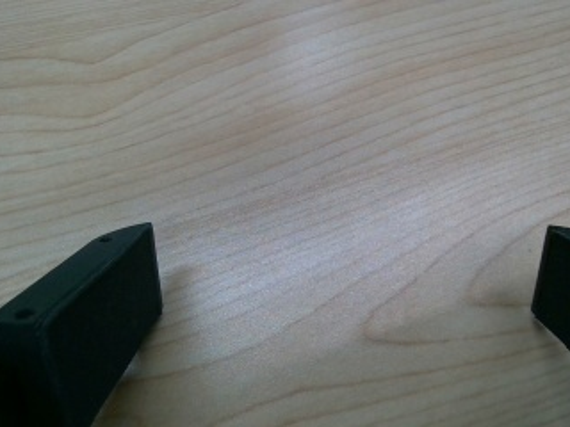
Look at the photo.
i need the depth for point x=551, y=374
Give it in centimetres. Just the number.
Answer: 8.7
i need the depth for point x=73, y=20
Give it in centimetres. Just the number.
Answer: 15.1
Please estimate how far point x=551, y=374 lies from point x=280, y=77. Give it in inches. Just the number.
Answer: 4.6
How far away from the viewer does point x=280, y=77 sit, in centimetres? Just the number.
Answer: 13.3
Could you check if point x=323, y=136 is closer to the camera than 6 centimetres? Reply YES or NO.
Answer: NO
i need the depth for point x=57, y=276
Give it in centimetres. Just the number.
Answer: 6.8
